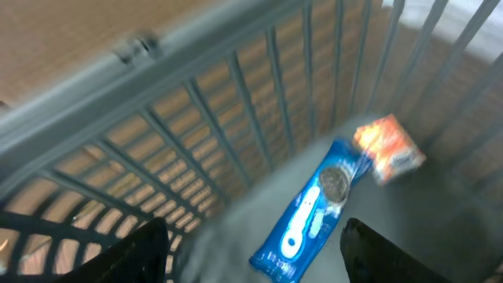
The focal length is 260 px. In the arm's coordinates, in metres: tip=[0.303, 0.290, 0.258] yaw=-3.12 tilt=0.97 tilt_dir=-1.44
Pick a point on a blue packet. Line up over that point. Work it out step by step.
Blue packet: pixel (284, 258)
Where the gripper would land: (284, 267)
Gap right in the picture: about 0.001 m
Gap up in the picture: about 0.009 m
Picture right, in the arm's axes = (cos(yaw), sin(yaw)) = (cos(-3.12), sin(-3.12)) = (-1.000, -0.022)
Picture up, in the arm's axes = (-sin(yaw), cos(yaw)) = (0.022, -1.000)
Move = gap right * picture right + gap up * picture up = 0.001 * (-1.000, -0.022) + 0.009 * (0.022, -1.000) = (-0.001, -0.009) m
Goal = tip + move = (0.303, 0.290) + (-0.001, -0.009) = (0.302, 0.281) m
Length of the move = sqrt((-0.001)^2 + (-0.009)^2) = 0.009 m
Lined up to begin with (within 0.02 m)? 0.009 < 0.02, so yes
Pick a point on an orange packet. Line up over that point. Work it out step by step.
Orange packet: pixel (383, 140)
Where the gripper would land: (284, 267)
Gap right in the picture: about 0.137 m
Gap up in the picture: about 0.150 m
Picture right, in the arm's axes = (cos(yaw), sin(yaw)) = (cos(-3.12), sin(-3.12)) = (-1.000, -0.022)
Picture up, in the arm's axes = (-sin(yaw), cos(yaw)) = (0.022, -1.000)
Move = gap right * picture right + gap up * picture up = 0.137 * (-1.000, -0.022) + 0.150 * (0.022, -1.000) = (-0.134, -0.153) m
Goal = tip + move = (0.303, 0.290) + (-0.134, -0.153) = (0.169, 0.137) m
Length of the move = sqrt((-0.134)^2 + (-0.153)^2) = 0.203 m
Lined up to begin with (within 0.02 m)? 0.203 >= 0.02, so no
